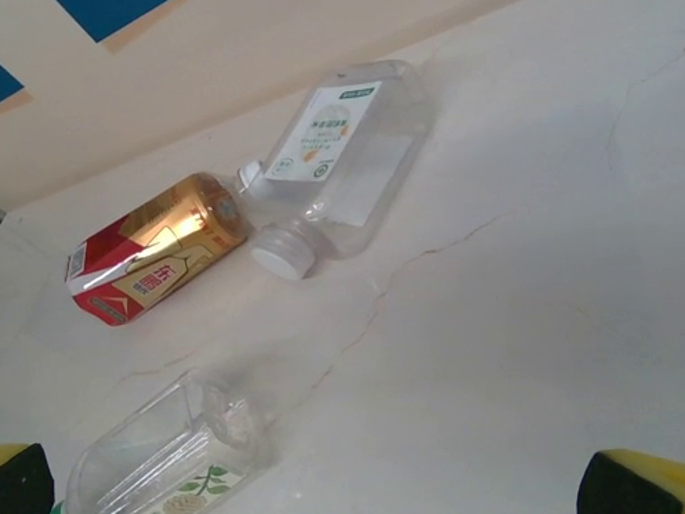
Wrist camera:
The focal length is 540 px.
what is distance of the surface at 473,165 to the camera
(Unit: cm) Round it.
Approx. 36 centimeters.
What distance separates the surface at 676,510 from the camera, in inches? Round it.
Approx. 3 inches.
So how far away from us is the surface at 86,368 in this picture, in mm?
Approx. 444 millimeters.
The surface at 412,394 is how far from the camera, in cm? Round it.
Approx. 29 centimeters.
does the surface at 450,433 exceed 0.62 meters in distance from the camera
No.
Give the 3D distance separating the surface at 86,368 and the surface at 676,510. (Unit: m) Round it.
Approx. 0.46 meters.
